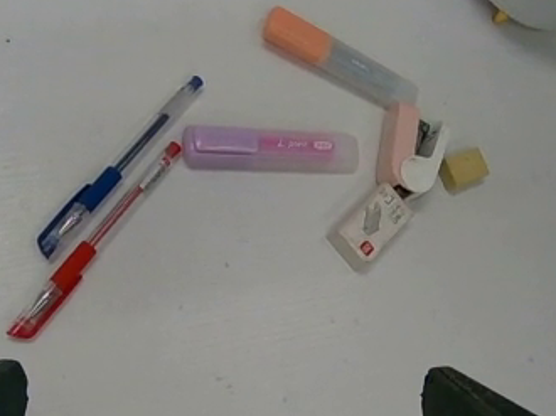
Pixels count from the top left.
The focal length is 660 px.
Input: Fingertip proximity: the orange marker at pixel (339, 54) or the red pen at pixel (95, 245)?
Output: The red pen.
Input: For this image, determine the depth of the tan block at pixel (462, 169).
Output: 45.9 centimeters.
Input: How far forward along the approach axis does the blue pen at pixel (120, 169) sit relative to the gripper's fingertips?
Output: 22.1 centimeters.
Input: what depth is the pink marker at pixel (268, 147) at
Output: 40.7 centimeters.
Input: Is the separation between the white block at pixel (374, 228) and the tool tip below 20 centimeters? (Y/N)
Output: N.
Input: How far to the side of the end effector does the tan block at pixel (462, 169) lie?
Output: Right: 15.6 centimeters.
